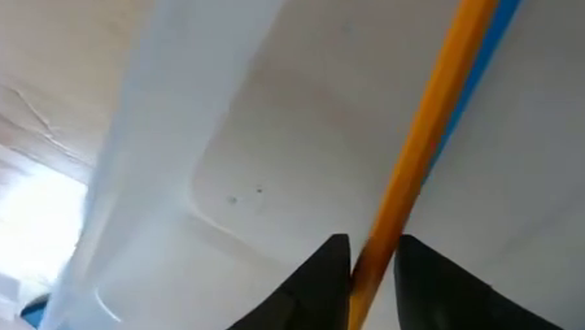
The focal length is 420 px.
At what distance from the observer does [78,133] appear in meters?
0.156

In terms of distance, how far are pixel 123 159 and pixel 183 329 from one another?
0.328ft

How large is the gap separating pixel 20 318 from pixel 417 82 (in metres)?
0.249

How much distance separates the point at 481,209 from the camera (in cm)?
13.3

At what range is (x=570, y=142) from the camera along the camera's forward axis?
113mm

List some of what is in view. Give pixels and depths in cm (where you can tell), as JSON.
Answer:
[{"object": "orange pencil", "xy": [442, 88]}, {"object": "blue pencil", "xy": [501, 13], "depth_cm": 10.0}]

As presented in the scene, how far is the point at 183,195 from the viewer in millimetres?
161

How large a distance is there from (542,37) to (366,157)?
0.059 metres

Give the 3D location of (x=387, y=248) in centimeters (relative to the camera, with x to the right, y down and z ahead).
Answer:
(2.3, 2.0, 9.9)

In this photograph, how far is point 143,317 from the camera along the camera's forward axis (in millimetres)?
214

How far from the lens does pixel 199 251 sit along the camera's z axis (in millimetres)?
177

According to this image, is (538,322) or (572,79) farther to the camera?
(572,79)

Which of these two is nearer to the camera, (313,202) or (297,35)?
(297,35)

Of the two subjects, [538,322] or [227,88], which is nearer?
[538,322]

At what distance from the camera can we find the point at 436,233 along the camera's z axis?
0.469 feet

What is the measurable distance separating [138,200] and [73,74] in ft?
0.165

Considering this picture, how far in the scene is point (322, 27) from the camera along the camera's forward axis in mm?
114

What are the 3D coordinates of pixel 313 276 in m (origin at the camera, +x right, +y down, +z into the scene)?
(0.004, 0.021, 0.078)
